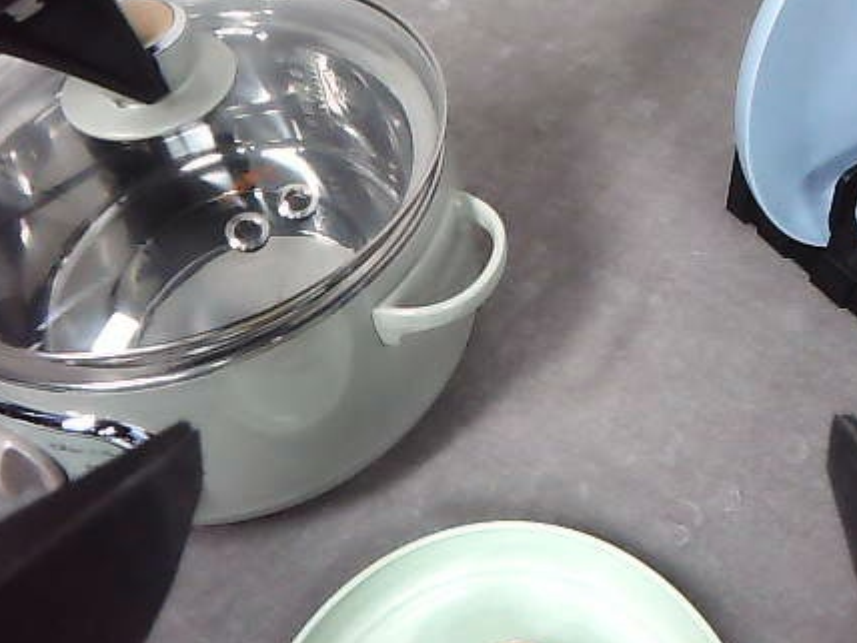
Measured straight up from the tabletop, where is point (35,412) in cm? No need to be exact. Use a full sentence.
Relative to the tabletop, the height of point (35,412) is 12 centimeters.
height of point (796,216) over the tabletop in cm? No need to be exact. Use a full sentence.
Measured up from the tabletop, point (796,216) is at 4 centimeters.
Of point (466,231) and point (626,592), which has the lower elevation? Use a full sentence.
The one that's lower is point (626,592).
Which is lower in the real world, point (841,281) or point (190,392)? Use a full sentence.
Of point (841,281) and point (190,392), point (841,281) is lower.
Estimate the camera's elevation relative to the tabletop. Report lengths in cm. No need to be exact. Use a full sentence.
The lens's height over the tabletop is 41 centimeters.
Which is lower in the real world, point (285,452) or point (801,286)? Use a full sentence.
Of point (285,452) and point (801,286), point (801,286) is lower.
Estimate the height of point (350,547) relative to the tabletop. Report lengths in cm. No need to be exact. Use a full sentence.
Relative to the tabletop, the height of point (350,547) is 0 centimeters.
